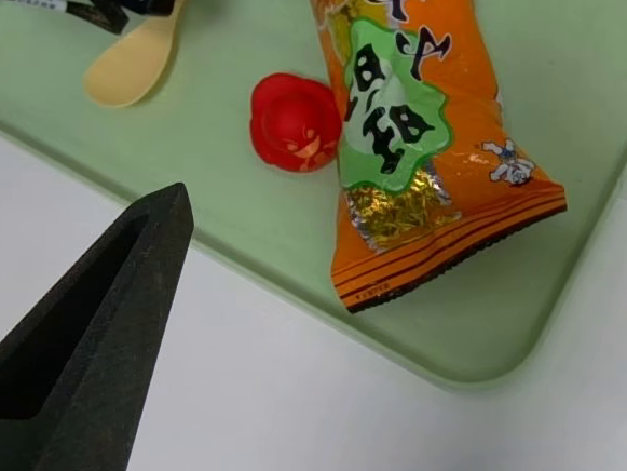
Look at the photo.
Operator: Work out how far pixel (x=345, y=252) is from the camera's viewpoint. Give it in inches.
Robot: 12.1 in
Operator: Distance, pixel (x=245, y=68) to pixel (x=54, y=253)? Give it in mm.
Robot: 144 mm
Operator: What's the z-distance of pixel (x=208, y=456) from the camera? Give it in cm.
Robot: 34.0 cm
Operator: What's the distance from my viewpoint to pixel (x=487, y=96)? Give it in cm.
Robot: 29.7 cm
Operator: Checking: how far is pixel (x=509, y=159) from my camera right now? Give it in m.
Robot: 0.268 m
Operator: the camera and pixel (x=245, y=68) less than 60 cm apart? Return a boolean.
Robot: True
